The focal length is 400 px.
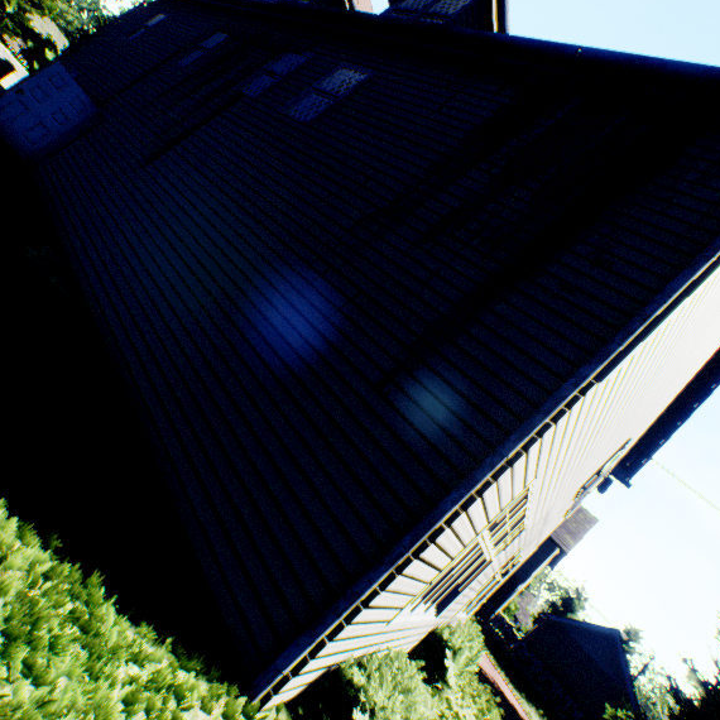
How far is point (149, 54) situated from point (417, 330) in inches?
522

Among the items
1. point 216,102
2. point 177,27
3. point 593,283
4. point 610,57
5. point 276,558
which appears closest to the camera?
point 276,558

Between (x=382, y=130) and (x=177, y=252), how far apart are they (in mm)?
3551

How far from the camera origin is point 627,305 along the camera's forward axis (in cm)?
347

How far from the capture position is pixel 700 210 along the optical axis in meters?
3.73

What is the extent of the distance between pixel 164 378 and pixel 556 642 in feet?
94.7

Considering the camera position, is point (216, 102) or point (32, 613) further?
point (216, 102)

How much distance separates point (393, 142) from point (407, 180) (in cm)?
97

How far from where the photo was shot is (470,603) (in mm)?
9374

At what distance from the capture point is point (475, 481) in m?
2.99

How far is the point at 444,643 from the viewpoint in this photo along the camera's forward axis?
22.4 ft

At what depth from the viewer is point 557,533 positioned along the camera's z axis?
26.8 meters

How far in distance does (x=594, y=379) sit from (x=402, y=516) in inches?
74.6

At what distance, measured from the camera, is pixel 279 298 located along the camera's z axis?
490 cm

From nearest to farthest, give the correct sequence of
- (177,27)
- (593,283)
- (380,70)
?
(593,283), (380,70), (177,27)

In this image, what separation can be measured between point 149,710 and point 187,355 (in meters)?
3.49

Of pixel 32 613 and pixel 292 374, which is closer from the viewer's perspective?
pixel 32 613

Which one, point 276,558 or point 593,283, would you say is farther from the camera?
point 593,283

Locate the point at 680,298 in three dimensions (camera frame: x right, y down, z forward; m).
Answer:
(2.70, -0.51, 3.33)

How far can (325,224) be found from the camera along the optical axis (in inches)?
212

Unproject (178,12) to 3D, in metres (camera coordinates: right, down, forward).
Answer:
(-5.83, -11.21, 13.44)

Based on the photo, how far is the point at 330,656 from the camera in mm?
3134

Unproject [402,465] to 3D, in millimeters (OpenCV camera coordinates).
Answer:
(356, 886, 3362)
